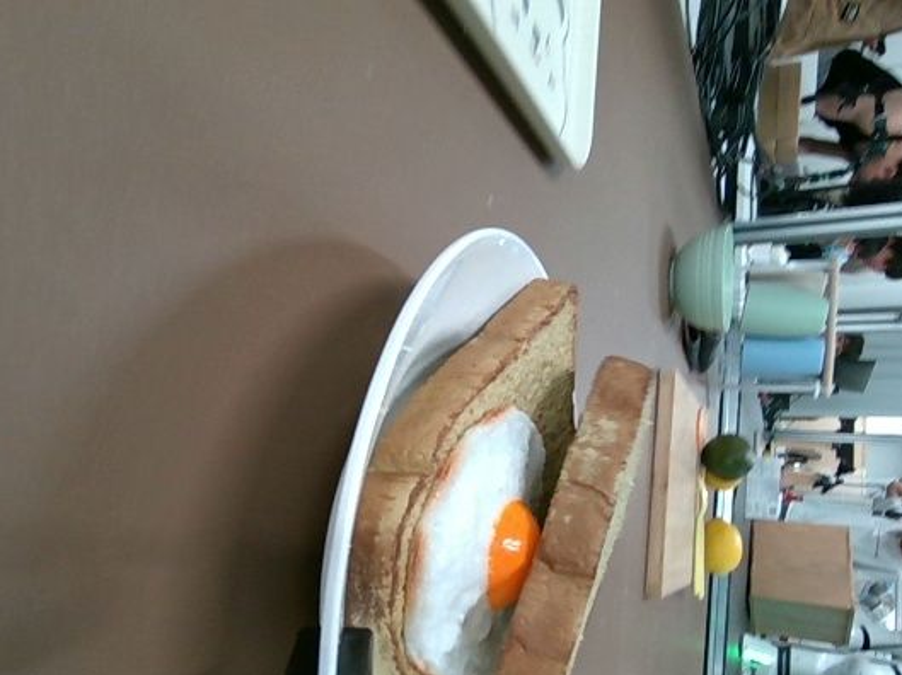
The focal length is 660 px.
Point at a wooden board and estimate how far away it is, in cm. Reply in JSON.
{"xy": [677, 493], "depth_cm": 75.9}
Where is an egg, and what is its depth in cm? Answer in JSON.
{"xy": [476, 537], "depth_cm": 19.2}
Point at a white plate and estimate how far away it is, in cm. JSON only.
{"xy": [488, 265], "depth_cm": 21.3}
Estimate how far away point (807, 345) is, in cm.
99.7
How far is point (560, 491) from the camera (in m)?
0.203
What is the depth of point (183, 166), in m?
0.152
